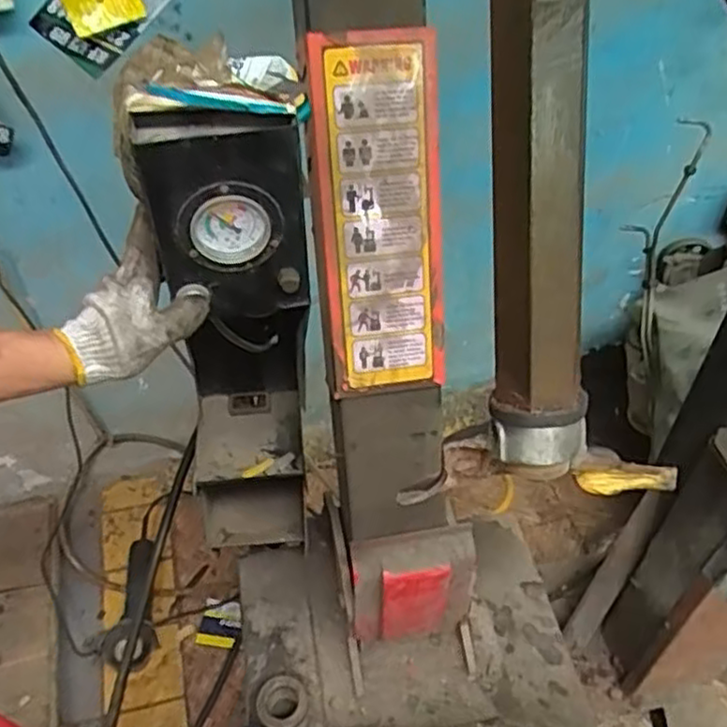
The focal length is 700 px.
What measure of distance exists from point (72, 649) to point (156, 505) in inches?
14.05

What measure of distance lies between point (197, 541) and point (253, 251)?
3.712 ft

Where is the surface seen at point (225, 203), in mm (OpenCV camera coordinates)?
(-104, -120, 528)

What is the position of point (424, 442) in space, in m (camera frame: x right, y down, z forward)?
(0.070, 0.090, 0.801)

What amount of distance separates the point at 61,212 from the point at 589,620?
96.4 centimetres

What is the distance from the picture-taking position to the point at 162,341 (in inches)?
22.58

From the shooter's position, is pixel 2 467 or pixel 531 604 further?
pixel 2 467

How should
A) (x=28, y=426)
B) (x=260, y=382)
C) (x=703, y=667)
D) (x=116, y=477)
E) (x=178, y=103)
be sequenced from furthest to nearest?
(x=116, y=477), (x=28, y=426), (x=703, y=667), (x=260, y=382), (x=178, y=103)

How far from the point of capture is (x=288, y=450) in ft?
2.640

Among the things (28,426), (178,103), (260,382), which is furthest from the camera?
(28,426)

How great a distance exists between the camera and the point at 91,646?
4.352ft

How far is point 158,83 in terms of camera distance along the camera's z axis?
0.490 metres

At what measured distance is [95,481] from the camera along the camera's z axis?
156.1 cm

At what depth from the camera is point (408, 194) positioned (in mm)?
653

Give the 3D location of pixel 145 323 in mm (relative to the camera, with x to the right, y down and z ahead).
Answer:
(-178, -33, 575)

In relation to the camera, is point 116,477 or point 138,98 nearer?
point 138,98

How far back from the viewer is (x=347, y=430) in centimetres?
77.2

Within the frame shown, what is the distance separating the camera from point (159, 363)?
1.451 metres

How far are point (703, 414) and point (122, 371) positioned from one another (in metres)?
0.587

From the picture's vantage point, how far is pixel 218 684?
1.354m

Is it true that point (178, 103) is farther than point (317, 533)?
No

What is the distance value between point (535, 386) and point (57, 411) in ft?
4.331

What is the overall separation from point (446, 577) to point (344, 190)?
419 millimetres
